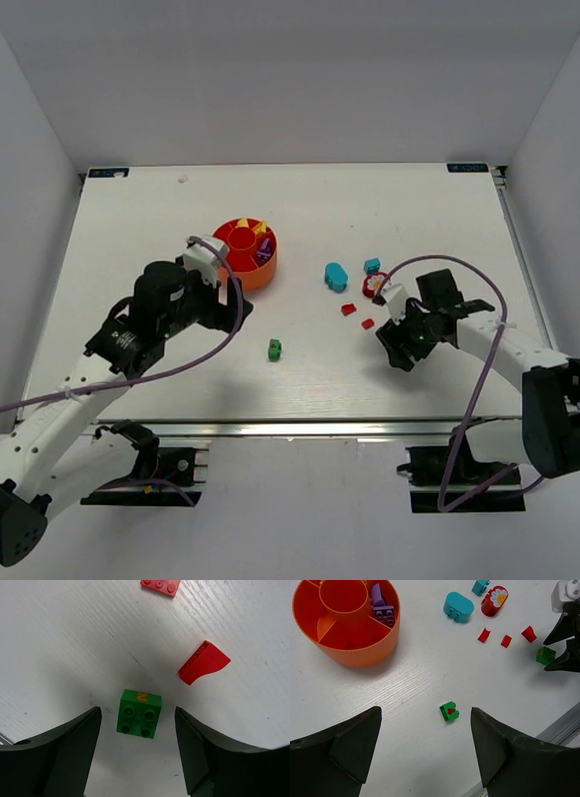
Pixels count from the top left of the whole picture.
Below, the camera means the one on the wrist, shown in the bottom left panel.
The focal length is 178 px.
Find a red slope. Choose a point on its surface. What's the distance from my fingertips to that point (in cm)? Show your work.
Where the fingertips would meet: at (137, 710), depth ≈ 14.9 cm
Red slope: at (204, 662), depth ≈ 12.2 cm
Forward = object depth - fingertip depth = 12.2 - 14.9 = -2.7 cm
Right of the fingertips ≈ 4.7 cm
Down from the fingertips ≈ -3.6 cm
Total distance = √(forward² + right² + down²) = √((-2.7)² + 4.7² + (-3.6)²) = 6.5 cm
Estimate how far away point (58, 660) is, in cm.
14.4
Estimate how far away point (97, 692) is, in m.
0.153
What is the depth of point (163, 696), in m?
0.151
